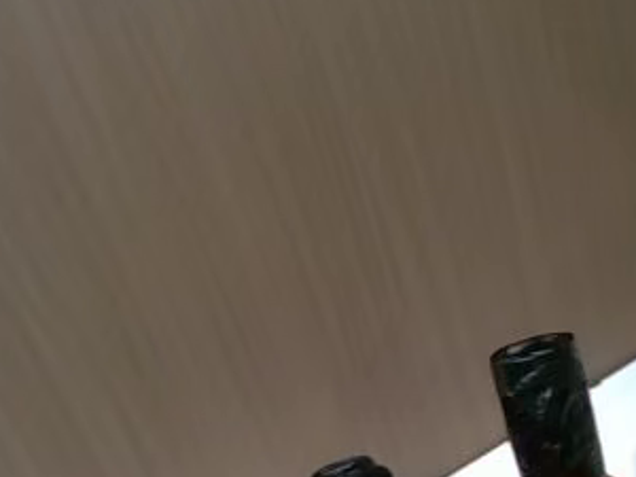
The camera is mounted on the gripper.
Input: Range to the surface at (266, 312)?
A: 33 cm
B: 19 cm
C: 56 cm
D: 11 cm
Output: C: 56 cm
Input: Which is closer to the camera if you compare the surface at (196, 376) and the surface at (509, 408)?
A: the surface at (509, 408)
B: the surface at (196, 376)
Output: A: the surface at (509, 408)
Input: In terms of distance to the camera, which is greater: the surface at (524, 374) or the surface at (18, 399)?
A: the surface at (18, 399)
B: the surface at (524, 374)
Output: A: the surface at (18, 399)
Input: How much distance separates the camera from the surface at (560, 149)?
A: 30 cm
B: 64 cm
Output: B: 64 cm
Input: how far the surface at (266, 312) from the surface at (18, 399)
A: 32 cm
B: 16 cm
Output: B: 16 cm
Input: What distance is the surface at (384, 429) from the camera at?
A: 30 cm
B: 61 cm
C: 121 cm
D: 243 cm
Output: B: 61 cm
